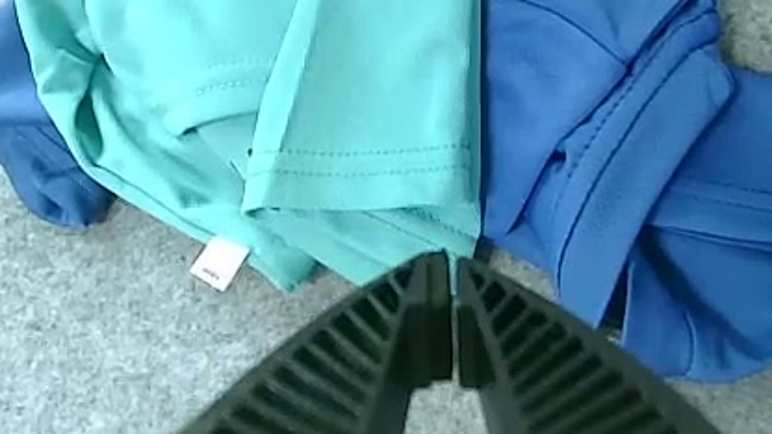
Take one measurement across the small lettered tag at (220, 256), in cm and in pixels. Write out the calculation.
True size ≈ 1.5 cm
Opposite edges: (206, 281), (230, 241)
Size in pixels = √((230 - 206)² + (281 - 241)²) = 47 px
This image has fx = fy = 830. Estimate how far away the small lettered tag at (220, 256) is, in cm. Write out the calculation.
Depth = focal length · true size / size in pixels = 830 · 1.5 / 47 = 26.5 cm
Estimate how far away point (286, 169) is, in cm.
24.9
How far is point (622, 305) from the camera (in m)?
0.238
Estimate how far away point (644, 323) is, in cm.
23.1
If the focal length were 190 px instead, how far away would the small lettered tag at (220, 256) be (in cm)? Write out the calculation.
Depth = focal length · true size / size in pixels = 190 · 1.5 / 47 = 6.1 cm
